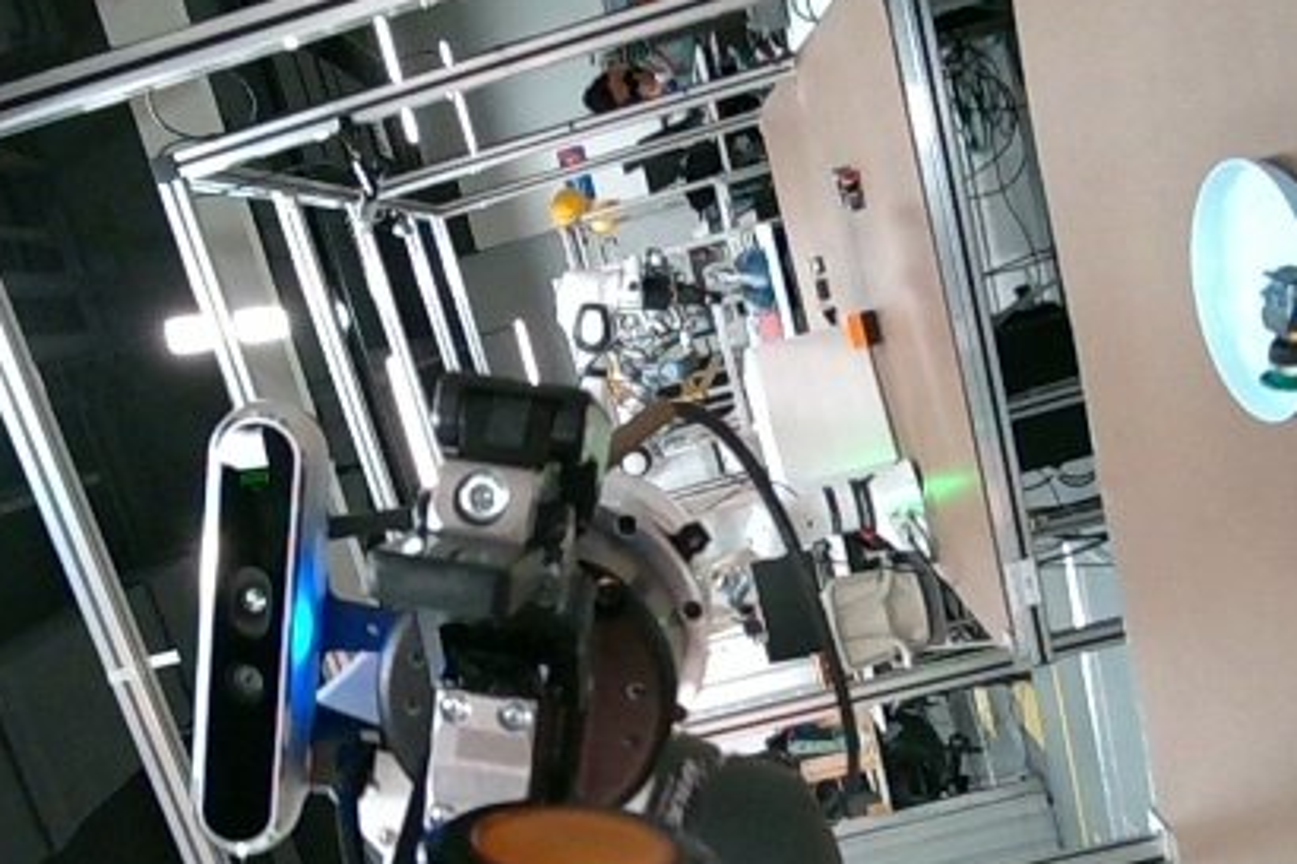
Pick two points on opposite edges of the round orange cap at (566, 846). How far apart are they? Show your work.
Physical span ≈ 2.5 cm
Edges: (472, 846), (675, 846)
Apparent span = 675 - 472 = 203 px
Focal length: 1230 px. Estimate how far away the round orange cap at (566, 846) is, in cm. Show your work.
Distance = focal length × physical span / apparent span = 1230 × 2.5 / 203 = 15.1 cm
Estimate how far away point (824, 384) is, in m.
2.77
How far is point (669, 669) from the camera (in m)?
0.32
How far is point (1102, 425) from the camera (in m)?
1.34
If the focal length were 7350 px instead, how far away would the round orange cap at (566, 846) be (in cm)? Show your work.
Distance = focal length × physical span / apparent span = 7350 × 2.5 / 203 = 90.5 cm
